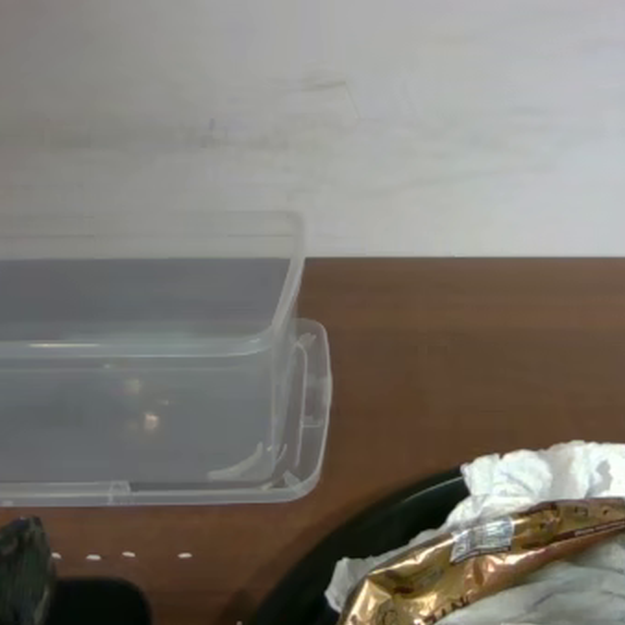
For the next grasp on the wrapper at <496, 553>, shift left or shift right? right
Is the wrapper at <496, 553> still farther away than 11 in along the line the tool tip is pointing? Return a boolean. false
